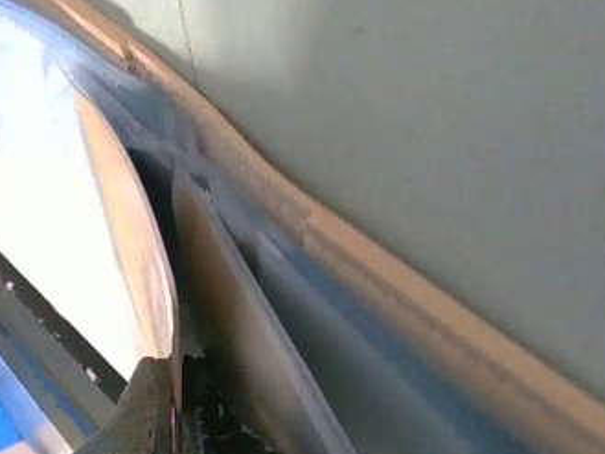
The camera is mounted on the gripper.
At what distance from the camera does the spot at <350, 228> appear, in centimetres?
Approximately 9.2 cm

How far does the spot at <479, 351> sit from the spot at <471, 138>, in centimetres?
Approximately 2.5 cm

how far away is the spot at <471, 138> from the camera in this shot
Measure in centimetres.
Approximately 7.2 cm

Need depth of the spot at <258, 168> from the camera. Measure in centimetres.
Approximately 10.2 cm

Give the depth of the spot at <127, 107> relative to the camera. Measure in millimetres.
Approximately 122 mm

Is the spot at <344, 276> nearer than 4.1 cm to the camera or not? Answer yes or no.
No

